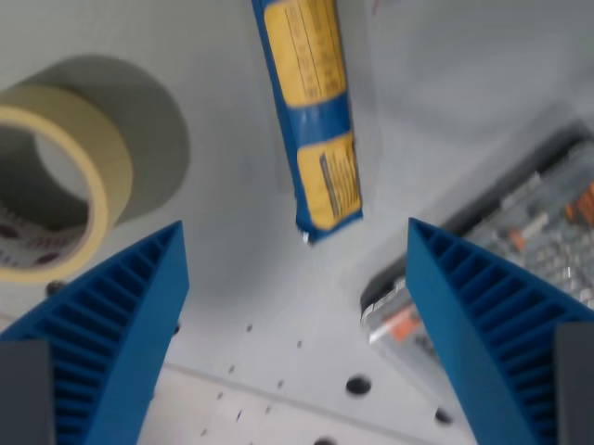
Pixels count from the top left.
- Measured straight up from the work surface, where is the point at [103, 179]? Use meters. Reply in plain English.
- The point at [103, 179] is 0.048 m above the work surface.
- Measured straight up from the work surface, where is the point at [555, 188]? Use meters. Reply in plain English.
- Relative to the work surface, the height of the point at [555, 188] is 0.016 m.
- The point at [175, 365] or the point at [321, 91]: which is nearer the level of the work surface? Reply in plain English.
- Of the point at [175, 365] and the point at [321, 91], the point at [175, 365] is lower.
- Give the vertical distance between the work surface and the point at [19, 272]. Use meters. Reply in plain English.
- Measured up from the work surface, the point at [19, 272] is at 0.052 m.
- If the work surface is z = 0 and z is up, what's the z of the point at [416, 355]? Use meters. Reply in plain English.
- Measured up from the work surface, the point at [416, 355] is at 0.018 m.
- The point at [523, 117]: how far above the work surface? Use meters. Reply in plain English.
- The point at [523, 117] is 0.000 m above the work surface.
